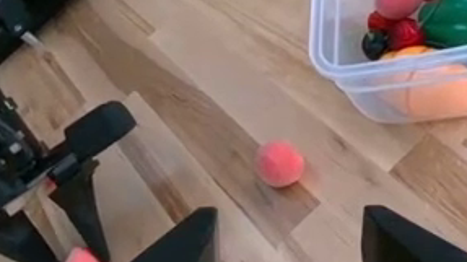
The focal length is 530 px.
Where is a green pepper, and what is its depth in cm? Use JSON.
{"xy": [462, 20], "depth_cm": 32.9}
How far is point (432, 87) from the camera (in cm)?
30.8
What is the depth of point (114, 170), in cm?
46.3
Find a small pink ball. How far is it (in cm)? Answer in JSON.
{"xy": [279, 160], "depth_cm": 36.4}
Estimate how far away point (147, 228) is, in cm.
41.2
